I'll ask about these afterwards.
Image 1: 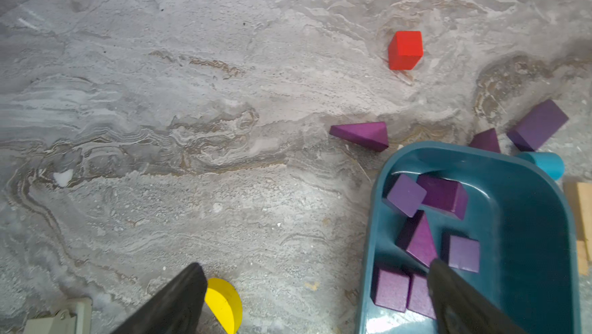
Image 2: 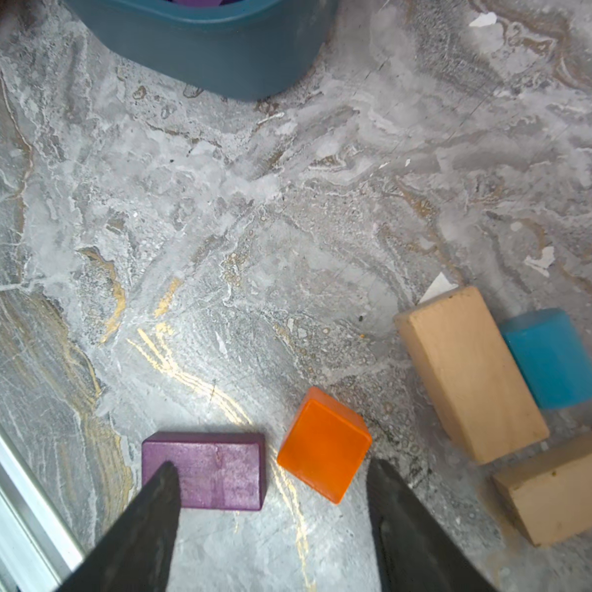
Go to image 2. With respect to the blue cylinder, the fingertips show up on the left side of the frame.
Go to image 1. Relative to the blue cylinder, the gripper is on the left.
